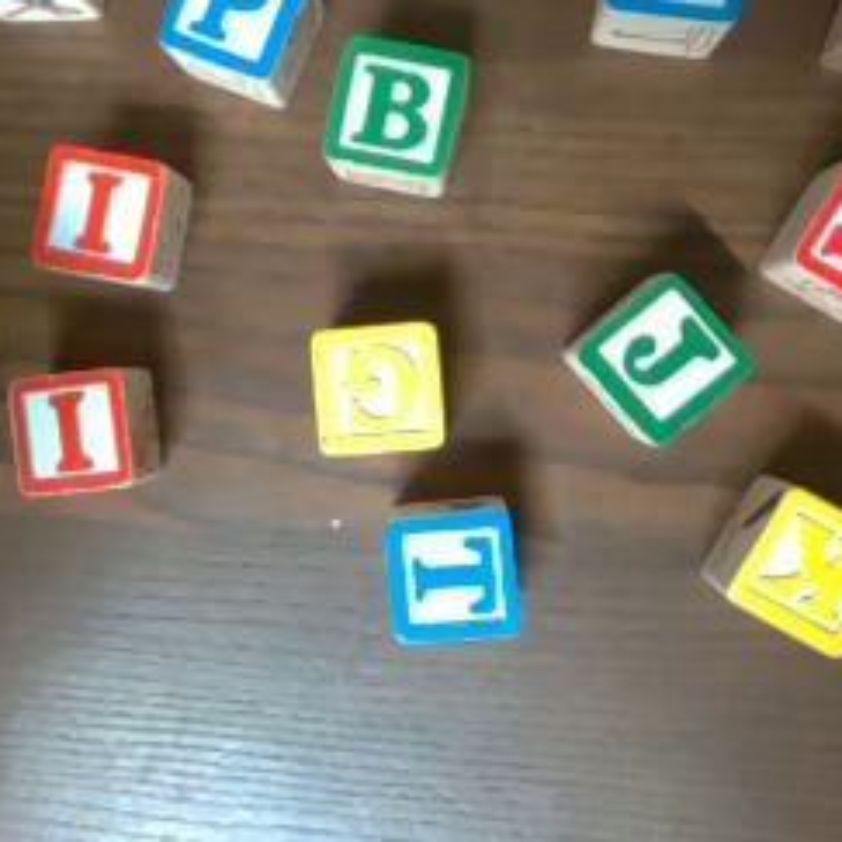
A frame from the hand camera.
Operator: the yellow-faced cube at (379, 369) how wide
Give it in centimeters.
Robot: 3.0 centimeters
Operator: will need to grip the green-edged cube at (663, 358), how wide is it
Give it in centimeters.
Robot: Approximately 3.2 centimeters.
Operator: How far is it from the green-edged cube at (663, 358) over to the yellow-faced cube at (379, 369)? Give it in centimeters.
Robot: approx 6.6 centimeters
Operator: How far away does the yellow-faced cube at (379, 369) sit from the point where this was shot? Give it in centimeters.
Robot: The depth is 26.9 centimeters.
